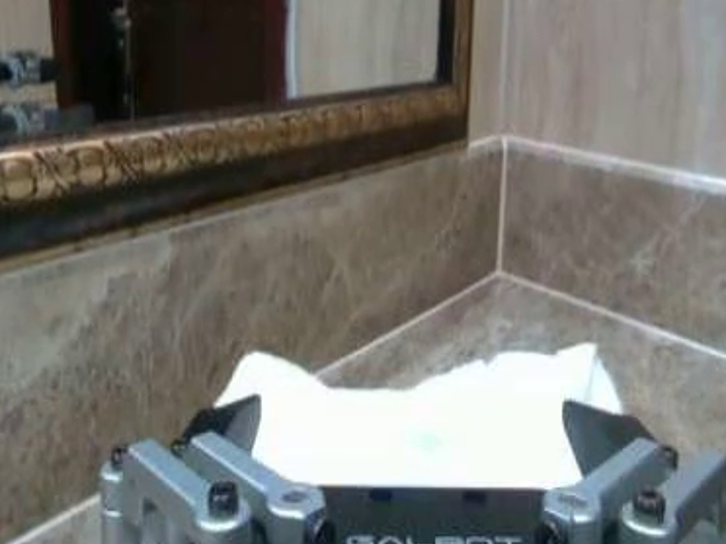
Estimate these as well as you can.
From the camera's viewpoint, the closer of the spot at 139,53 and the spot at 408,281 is the spot at 408,281.
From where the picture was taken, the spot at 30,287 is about 354 millimeters away.
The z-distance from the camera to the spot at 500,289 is 685 millimeters.
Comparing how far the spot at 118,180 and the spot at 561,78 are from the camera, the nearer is the spot at 118,180.
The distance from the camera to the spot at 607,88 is 617 millimeters.
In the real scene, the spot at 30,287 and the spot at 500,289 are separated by 469 millimeters, point to point.
